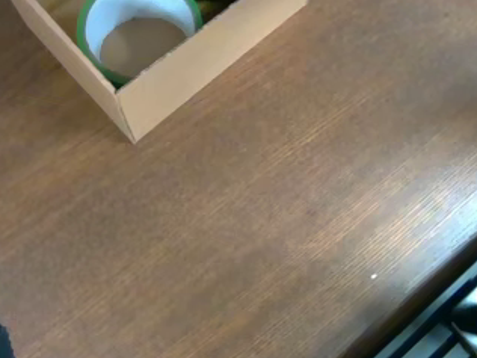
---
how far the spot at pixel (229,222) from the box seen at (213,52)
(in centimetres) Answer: It comes to 12.7 cm.
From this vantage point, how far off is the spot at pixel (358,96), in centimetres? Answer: I'd say 40.9 cm.
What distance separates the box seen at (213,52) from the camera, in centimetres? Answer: I'd estimate 34.6 cm.
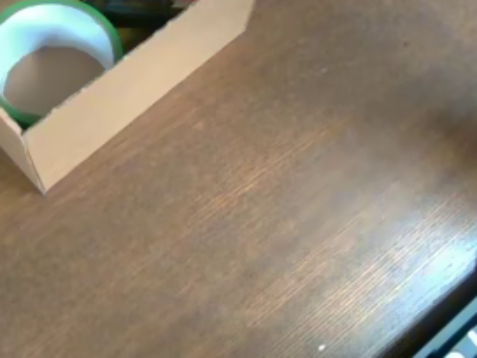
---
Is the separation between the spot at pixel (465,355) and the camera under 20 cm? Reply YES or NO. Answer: NO
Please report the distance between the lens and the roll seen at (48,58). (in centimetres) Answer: I'd say 39.5 cm.
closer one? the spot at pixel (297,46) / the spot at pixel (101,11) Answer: Pretty sure it's the spot at pixel (101,11).
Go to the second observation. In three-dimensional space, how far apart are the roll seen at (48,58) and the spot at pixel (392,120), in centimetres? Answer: About 25.5 cm, straight-line.
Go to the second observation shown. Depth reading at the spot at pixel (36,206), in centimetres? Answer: I'd say 36.8 cm.
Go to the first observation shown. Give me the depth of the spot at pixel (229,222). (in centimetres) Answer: 37.8 cm or so.
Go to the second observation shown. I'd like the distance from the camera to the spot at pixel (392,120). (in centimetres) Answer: Approximately 44.3 cm.
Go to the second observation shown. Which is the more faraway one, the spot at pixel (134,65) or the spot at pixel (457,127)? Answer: That would be the spot at pixel (457,127).
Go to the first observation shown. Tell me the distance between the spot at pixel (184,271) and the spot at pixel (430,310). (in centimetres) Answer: Just about 18.5 cm.
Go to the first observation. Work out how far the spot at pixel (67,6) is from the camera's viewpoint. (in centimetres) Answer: About 40.5 cm.
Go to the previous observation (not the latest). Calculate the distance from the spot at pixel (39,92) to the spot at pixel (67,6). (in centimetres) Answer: Around 7.7 cm.
